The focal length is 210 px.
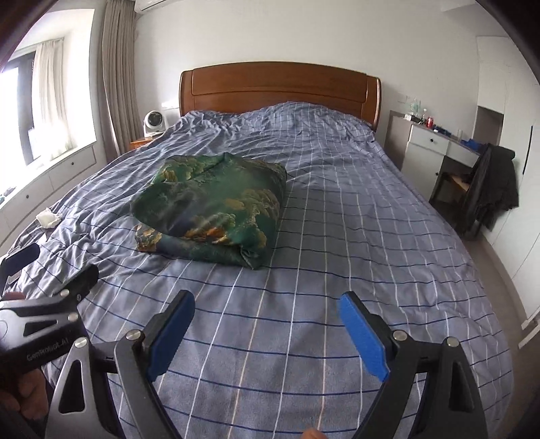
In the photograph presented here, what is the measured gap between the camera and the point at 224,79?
4.789 ft

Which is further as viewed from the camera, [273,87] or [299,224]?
[273,87]

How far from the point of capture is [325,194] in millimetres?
568

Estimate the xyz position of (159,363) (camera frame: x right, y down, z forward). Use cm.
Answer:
(-4.2, 5.1, 6.2)

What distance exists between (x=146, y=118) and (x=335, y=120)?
6.096 feet

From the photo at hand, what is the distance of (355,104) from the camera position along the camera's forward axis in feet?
4.587

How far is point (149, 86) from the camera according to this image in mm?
1646

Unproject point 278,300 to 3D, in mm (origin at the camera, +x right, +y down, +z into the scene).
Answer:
(17, 95, 289)

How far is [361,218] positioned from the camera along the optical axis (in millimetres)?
474

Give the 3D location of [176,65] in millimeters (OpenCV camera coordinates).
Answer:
(-940, -1751, 1481)

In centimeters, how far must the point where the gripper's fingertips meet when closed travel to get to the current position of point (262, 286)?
18.6

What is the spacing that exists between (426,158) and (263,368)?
182.6 cm

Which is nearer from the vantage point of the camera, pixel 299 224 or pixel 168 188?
pixel 168 188

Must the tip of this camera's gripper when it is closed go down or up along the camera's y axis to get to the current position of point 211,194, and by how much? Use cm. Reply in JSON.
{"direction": "up", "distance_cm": 10.3}

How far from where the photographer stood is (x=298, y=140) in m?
1.143

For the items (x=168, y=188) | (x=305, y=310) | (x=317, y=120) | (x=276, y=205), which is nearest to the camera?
(x=305, y=310)

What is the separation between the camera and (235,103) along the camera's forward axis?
1.563 meters

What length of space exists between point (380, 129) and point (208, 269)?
202.4 cm

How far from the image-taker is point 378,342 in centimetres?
6.5

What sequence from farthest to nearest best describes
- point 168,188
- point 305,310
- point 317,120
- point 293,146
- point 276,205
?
point 317,120 → point 293,146 → point 276,205 → point 168,188 → point 305,310

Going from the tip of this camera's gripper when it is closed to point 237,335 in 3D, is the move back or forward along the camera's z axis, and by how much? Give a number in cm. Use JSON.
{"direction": "forward", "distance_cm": 10.9}

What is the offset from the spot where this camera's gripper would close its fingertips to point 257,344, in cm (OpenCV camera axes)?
(-1.1, 9.9, 9.9)

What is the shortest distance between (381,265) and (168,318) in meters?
0.374

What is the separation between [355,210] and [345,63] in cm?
169.4

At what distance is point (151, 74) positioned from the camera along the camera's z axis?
60.96 inches

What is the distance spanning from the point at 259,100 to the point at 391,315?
1.801 metres
